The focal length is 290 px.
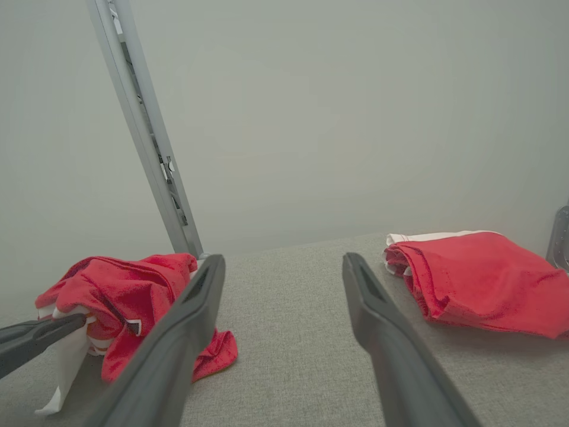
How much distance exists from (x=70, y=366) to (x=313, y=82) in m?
0.611

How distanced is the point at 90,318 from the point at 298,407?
181 millimetres

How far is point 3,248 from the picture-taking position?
721 mm

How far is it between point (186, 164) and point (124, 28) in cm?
28.2

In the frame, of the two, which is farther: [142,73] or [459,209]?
[459,209]

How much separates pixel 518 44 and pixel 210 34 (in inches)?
24.28

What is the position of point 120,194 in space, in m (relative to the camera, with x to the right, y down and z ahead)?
(-0.389, -0.045, 0.689)

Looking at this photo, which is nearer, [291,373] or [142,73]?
[291,373]

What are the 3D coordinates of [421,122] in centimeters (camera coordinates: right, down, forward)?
(29.7, -19.7, 65.7)

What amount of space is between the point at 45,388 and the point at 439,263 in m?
0.367

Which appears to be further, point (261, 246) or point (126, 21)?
point (261, 246)

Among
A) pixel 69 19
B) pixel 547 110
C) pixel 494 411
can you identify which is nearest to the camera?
pixel 494 411

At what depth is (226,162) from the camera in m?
0.683

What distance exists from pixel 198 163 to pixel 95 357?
19.19 inches

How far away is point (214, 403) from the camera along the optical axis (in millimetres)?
209

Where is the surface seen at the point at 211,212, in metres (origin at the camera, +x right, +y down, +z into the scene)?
(-0.182, -0.003, 0.727)

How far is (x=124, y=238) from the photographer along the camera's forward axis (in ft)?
2.387

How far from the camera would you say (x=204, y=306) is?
0.255ft

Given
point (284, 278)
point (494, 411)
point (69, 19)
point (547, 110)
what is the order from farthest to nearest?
point (547, 110)
point (69, 19)
point (284, 278)
point (494, 411)

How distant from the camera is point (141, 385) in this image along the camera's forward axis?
5.5 cm

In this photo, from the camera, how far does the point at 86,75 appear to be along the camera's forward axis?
60.4 cm

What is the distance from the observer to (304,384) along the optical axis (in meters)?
0.216

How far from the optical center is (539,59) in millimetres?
616
